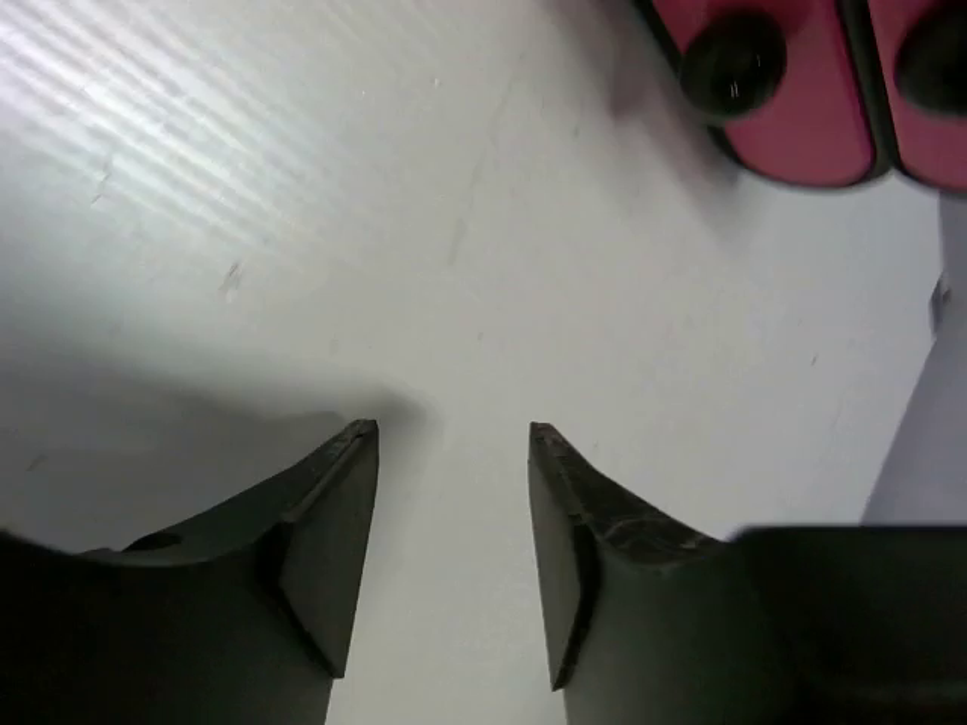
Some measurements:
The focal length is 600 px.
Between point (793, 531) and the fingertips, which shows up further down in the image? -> point (793, 531)
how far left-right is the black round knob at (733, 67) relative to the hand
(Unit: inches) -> 3.2 inches to the right
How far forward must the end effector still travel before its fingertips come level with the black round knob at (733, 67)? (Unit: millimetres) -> roughly 94 millimetres
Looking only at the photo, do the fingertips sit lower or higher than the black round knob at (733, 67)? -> lower
